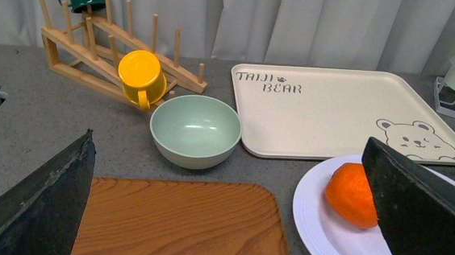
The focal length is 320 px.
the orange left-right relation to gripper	Right.
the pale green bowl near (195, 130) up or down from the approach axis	Down.
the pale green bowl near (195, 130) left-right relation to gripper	Left.
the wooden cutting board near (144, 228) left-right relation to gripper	Left.
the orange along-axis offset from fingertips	189 mm.
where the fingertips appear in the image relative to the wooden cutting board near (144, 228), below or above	Above.
